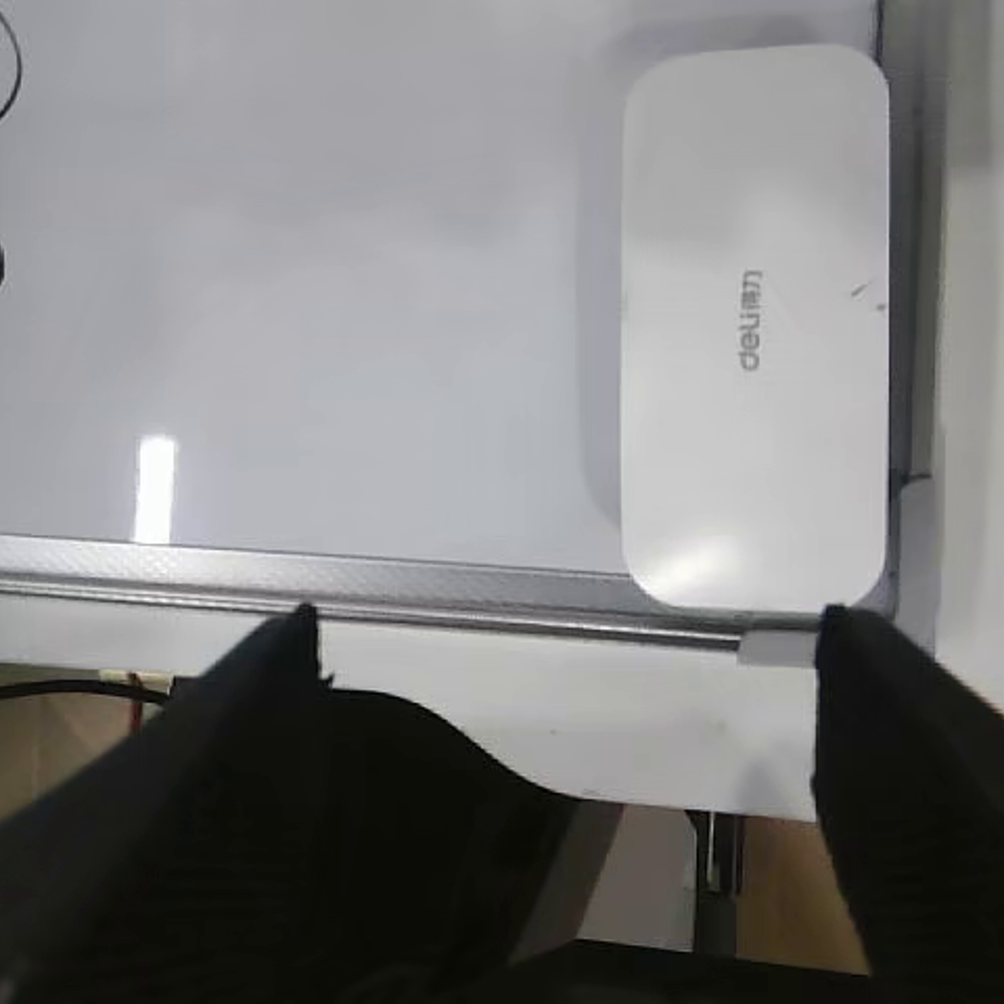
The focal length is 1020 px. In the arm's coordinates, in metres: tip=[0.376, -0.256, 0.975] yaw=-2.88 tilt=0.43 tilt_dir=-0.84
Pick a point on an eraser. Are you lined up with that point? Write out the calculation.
Eraser: at (756, 325)
Where the gripper would land: (657, 546)
Error right in the image: about 0.023 m
Error up in the image: about 0.052 m
Image right, in the arm's axes = (cos(yaw), sin(yaw)) = (cos(-2.88), sin(-2.88)) = (-0.966, -0.259)
Image up, in the arm's axes = (-sin(yaw), cos(yaw)) = (0.259, -0.966)
Move = error right * image right + error up * image up = 0.023 * (-0.966, -0.259) + 0.052 * (0.259, -0.966) = (-0.009, -0.056) m
Goal = tip + move = (0.376, -0.256) + (-0.009, -0.056) = (0.367, -0.312) m
Length of the move = sqrt((-0.009)^2 + (-0.056)^2) = 0.057 m
Lined up (within 0.02 m)? 0.057 >= 0.02, so no
